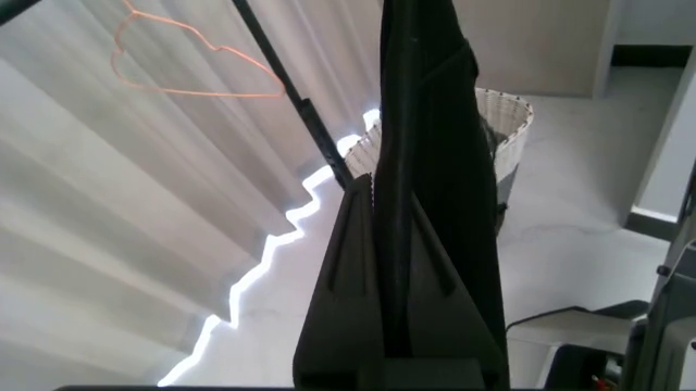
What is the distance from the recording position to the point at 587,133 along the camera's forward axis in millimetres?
1305

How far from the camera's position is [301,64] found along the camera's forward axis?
1.396 meters

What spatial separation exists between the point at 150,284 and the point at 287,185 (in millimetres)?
612

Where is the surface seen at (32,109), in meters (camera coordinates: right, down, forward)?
(-0.730, -0.204, 0.822)

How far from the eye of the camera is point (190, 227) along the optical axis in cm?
121.3

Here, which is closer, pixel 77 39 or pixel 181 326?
pixel 77 39

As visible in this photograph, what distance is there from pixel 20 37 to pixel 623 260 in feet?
5.295

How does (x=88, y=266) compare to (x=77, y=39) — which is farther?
(x=88, y=266)

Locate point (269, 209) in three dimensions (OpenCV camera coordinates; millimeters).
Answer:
(-305, 51, 1436)

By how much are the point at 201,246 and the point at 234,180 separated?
0.854ft

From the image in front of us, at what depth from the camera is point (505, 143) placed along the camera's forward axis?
0.849 meters

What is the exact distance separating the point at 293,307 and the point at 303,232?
1.049ft

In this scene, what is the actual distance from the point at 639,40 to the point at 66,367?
2236 mm

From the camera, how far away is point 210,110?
3.809 ft

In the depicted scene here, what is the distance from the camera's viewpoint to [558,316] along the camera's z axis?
2.563 feet

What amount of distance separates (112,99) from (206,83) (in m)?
0.277

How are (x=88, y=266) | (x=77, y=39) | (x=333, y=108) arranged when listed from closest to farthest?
1. (x=77, y=39)
2. (x=88, y=266)
3. (x=333, y=108)

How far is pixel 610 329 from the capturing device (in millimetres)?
740

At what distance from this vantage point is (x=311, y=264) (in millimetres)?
1391

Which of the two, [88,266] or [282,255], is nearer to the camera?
[88,266]

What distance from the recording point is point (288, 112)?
1.404 meters

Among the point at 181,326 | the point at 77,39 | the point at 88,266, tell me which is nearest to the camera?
the point at 77,39

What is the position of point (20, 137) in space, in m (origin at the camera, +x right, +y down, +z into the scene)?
(-0.757, -0.138, 0.822)
